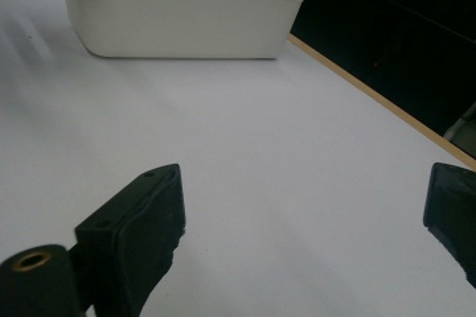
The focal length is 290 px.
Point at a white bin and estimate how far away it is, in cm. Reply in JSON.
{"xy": [160, 29], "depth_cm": 30.6}
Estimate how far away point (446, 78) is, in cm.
168.4
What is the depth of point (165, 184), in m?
0.083
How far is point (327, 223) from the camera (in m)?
0.226
